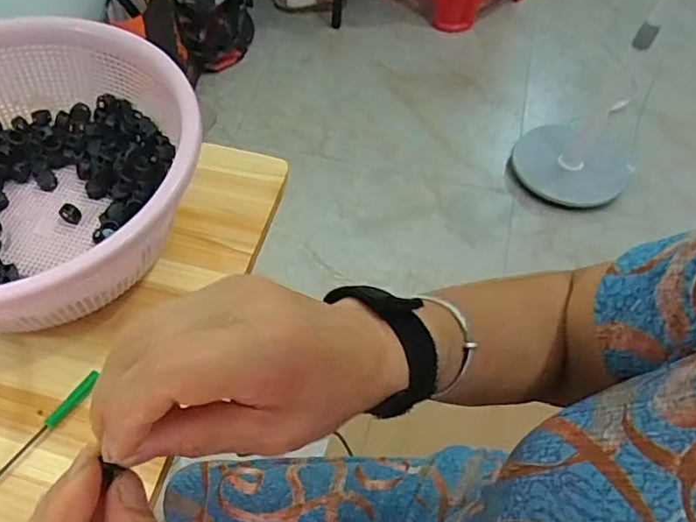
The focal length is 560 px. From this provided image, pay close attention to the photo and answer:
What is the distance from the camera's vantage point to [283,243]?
145.7cm

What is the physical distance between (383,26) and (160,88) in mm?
1720

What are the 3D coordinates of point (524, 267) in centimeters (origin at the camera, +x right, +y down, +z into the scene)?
(45.9, 2.6, 157.8)

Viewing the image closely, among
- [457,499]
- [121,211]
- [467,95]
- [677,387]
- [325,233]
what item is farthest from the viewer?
[467,95]

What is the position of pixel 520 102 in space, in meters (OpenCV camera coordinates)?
(0.505, -0.467, 1.852)

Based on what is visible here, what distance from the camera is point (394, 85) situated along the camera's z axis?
1.750m

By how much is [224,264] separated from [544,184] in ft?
4.342

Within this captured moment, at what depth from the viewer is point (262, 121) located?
1785 mm

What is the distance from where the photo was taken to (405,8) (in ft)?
6.603

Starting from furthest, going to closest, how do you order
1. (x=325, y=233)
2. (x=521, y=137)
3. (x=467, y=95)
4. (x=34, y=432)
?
(x=467, y=95) → (x=521, y=137) → (x=325, y=233) → (x=34, y=432)

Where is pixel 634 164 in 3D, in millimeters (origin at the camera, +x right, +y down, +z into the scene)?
(773, -254, 1709)

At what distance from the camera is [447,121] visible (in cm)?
178.7

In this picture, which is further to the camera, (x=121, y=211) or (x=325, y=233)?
(x=325, y=233)

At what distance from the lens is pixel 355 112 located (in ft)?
5.810

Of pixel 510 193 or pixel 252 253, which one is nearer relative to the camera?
pixel 252 253

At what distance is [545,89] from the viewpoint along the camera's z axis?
1809 millimetres

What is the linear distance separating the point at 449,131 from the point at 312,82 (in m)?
0.453

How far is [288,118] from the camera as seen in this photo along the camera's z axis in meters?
1.813

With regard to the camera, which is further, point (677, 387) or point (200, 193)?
point (200, 193)

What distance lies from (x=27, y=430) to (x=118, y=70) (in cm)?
30.1

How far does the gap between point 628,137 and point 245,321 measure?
1.783m

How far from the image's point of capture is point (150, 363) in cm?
17.0

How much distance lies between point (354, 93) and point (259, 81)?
12.56 inches
